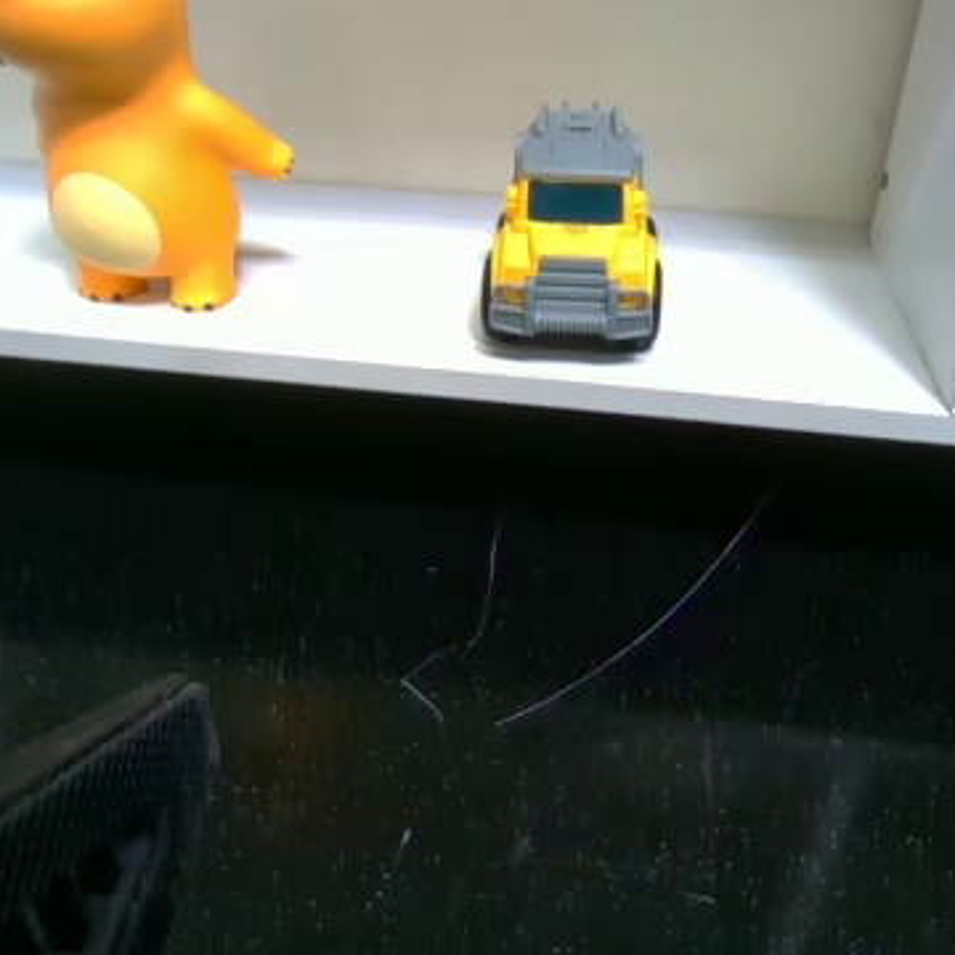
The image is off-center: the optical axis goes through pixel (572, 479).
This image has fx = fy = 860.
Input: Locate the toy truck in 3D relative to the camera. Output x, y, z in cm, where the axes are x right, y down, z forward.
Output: (-0.1, -6.4, 28.6)
